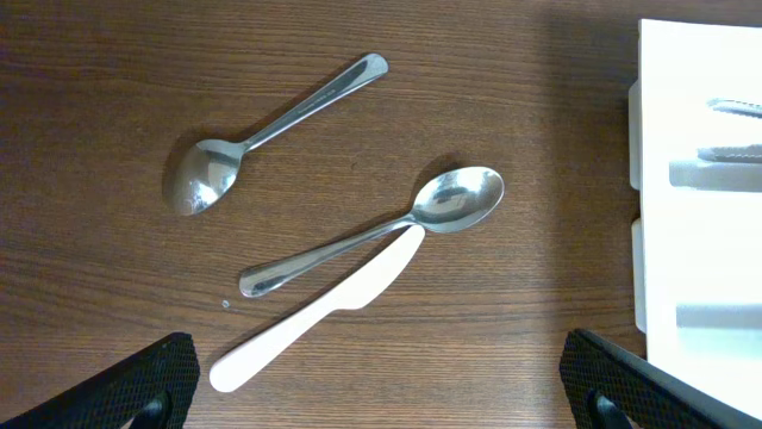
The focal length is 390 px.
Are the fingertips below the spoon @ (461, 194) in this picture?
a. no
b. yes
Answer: b
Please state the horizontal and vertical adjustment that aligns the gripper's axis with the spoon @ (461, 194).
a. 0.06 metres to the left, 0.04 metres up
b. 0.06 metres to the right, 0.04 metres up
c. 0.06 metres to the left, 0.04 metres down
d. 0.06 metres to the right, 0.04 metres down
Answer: d
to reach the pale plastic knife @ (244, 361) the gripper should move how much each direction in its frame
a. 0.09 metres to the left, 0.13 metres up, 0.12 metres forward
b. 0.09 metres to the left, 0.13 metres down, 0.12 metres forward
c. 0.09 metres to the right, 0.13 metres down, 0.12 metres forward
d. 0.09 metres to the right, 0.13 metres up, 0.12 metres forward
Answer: b
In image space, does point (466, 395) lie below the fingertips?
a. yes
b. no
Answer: a
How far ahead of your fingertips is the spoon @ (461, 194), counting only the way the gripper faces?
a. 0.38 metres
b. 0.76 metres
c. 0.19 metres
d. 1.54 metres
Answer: c
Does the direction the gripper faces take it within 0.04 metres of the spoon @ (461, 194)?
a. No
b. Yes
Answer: a
